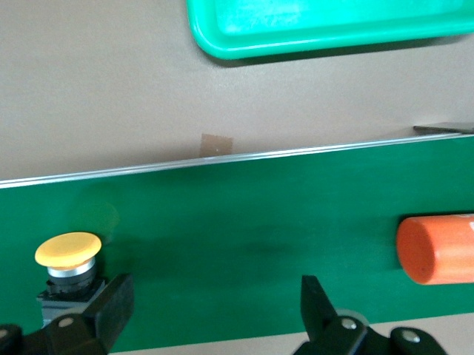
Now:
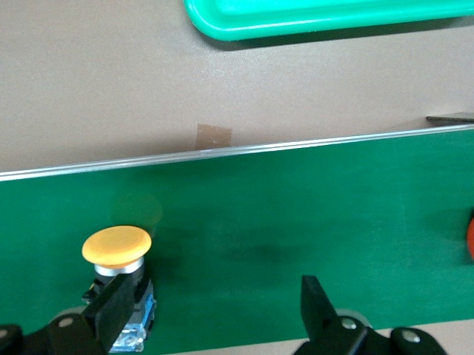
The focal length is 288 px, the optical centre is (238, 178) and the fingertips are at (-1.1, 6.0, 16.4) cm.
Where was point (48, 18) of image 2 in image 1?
[67, 40]
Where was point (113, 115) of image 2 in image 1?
[125, 125]
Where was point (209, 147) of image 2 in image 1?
[212, 155]
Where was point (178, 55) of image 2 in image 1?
[184, 71]
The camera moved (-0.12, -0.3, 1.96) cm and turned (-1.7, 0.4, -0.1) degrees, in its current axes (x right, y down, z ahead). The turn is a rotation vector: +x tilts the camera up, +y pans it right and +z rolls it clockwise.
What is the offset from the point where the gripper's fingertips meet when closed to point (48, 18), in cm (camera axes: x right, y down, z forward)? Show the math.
In image 1: (67, 40)
Lens distortion: small
With the camera's turn undone = (67, 40) rotated by (1.7, -0.4, 0.1) degrees = (62, 28)
Parallax in x = 62 - 48 = 14 px
Pixels from centre = 62 - 238 = -176 px
Depth = (focal length * move right - pixels from centre * move ahead) / parallax = (288 * (-0.12) - (-176) * 1.96) / 14 = (-34.56 - (-344.96)) / 14 = 310.4 / 14 = 22.2 cm
Right of the camera ≈ -14.9 cm
Down from the camera ≈ -12.6 cm
Offset = (right, down, depth) - fingertips = (-14.9, -12.6, 22.2) - (-1.1, 6.0, 16.4) = (-13.8, -18.6, 5.8) cm
Would the fingertips close on that exact spot? no
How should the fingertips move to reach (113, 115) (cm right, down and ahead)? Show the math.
In image 1: (125, 125)
Lens distortion: small
With the camera's turn undone = (125, 125) rotated by (1.7, -0.4, 0.1) degrees = (122, 116)
Parallax in x = 122 - 113 = 9 px, too small to triangulate
Depth ≈ 23.8 cm
Right of the camera ≈ -10.5 cm
Down from the camera ≈ -5.3 cm
Offset = (right, down, depth) - fingertips = (-10.5, -5.3, 23.8) - (-1.1, 6.0, 16.4) = (-9.4, -11.3, 7.4) cm
Would the fingertips close on that exact spot? no
